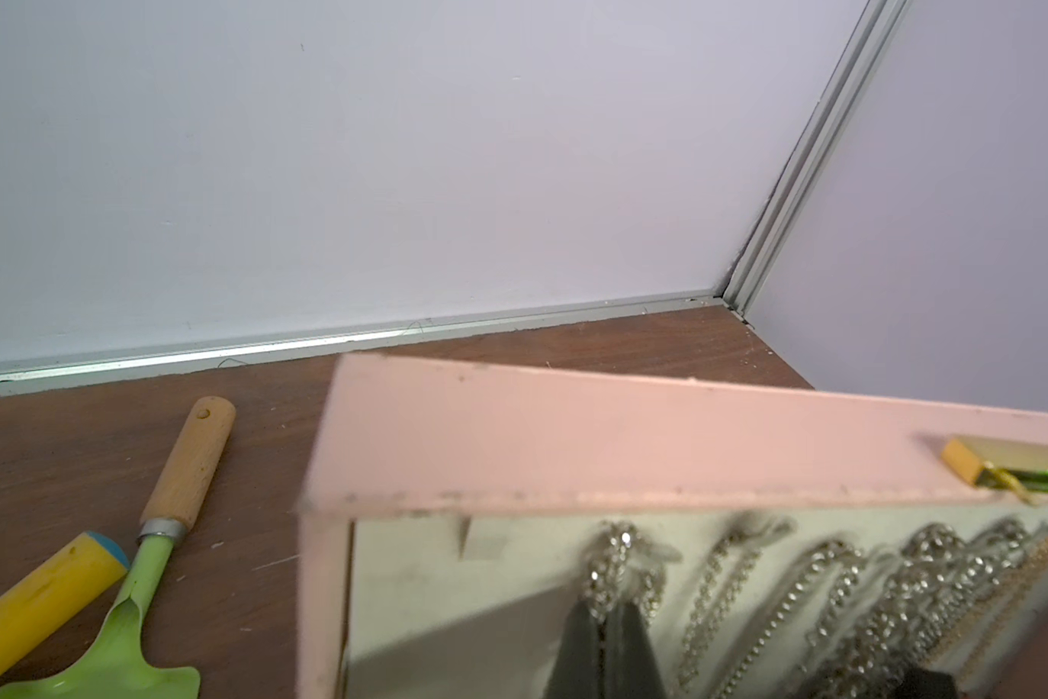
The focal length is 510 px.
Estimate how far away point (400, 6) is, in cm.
33.6
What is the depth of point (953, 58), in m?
0.484
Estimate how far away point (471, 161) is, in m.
0.424
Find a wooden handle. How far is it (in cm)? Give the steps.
Position in the image: (184, 481)
Opposite edges: (168, 517), (215, 396)
Size in pixels = sqrt((215 - 168)**2 + (517 - 396)**2) = 130 px
True size ~ 7.9 cm
Distance = focal length * true size / size in pixels = 510 * 7.9 / 130 = 31.0 cm
